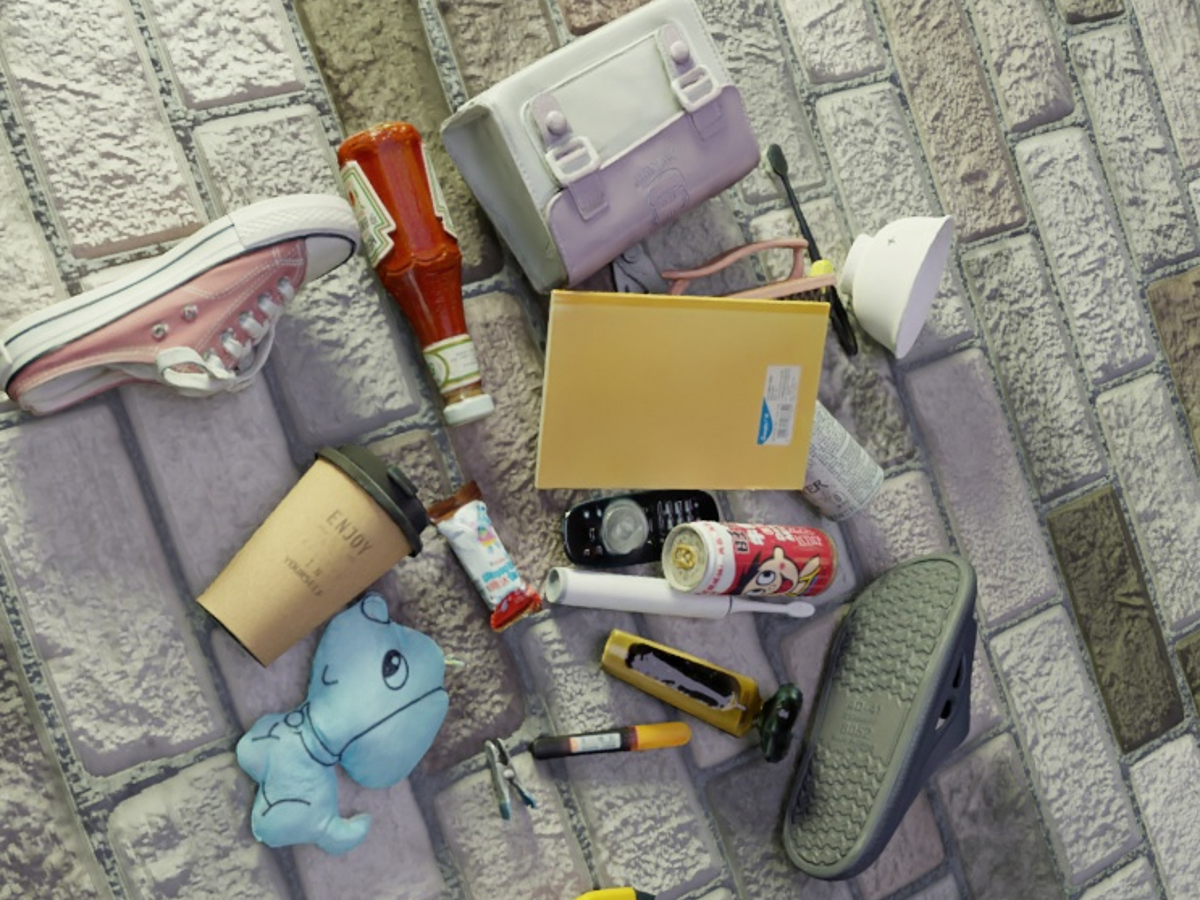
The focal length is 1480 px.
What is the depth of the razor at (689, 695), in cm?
108.0
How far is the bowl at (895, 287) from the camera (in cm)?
118.2
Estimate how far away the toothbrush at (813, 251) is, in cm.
118.8
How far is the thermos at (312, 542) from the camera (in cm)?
94.3
